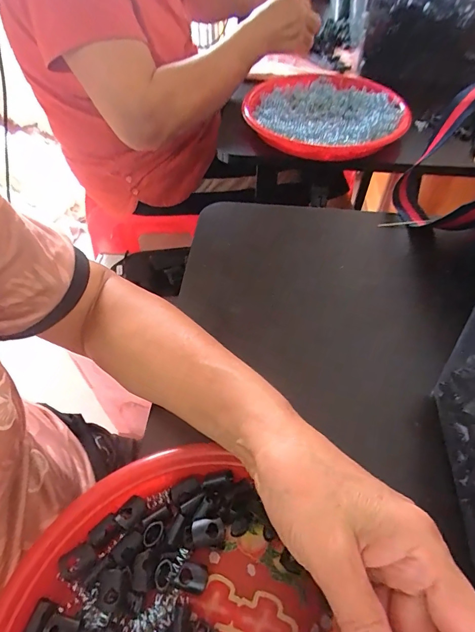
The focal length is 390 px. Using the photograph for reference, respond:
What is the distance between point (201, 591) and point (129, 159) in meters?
0.75

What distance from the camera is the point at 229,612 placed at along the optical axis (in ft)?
0.74

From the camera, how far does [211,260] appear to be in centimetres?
40.6

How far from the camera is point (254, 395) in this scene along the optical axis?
21.9 cm

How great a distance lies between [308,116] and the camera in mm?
594

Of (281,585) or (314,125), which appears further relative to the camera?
(314,125)

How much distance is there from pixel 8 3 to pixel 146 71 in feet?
0.81

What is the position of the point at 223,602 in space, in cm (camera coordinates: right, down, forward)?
(-0.8, 17.1, 22.9)

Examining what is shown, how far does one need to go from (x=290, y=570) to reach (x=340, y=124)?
568 millimetres

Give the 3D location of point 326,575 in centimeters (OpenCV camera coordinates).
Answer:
(3.8, 11.2, 16.6)

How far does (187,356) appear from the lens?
10.20 inches

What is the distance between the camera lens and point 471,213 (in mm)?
377

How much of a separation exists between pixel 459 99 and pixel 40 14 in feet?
1.89

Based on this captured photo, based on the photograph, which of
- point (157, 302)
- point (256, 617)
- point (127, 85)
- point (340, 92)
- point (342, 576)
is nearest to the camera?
point (342, 576)

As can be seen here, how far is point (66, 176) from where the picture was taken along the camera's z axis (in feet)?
7.09

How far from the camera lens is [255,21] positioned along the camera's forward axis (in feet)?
2.23

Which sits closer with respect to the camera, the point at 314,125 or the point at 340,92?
the point at 314,125

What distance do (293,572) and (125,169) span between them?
0.76 metres

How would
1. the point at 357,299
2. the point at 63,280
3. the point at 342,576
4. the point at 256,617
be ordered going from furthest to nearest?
the point at 357,299 → the point at 63,280 → the point at 256,617 → the point at 342,576

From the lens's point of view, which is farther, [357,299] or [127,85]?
[127,85]

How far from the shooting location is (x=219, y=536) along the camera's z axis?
0.24 metres

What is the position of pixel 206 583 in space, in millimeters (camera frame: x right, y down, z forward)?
(-18, 161, 232)

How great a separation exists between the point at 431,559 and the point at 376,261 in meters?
0.30
